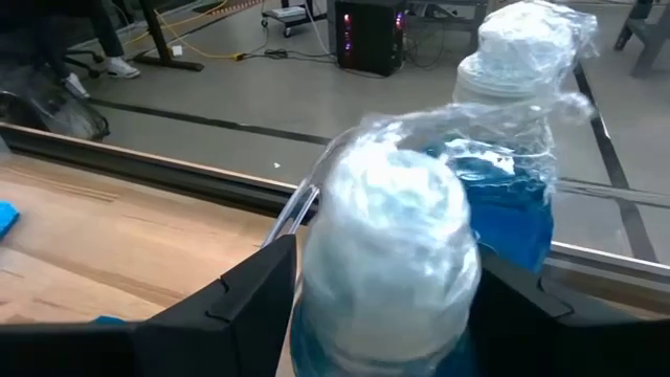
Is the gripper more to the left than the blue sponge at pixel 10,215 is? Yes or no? No
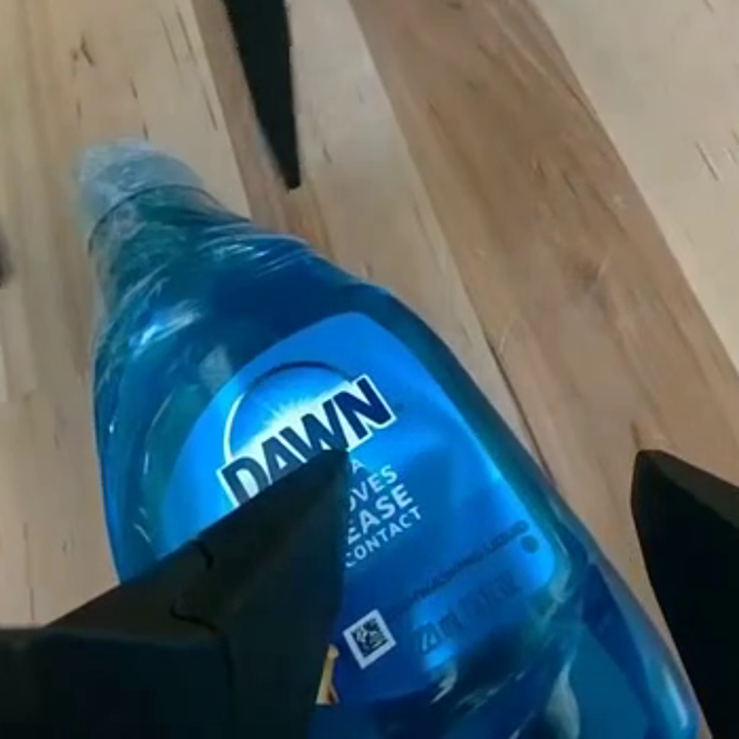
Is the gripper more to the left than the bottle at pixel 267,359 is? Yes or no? No
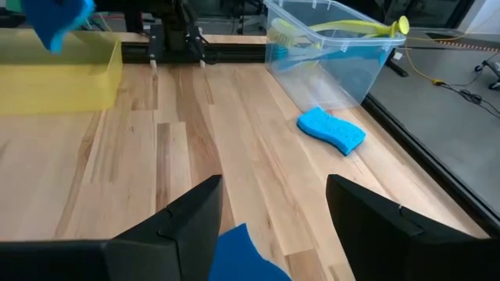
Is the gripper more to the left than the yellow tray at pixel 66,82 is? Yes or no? No
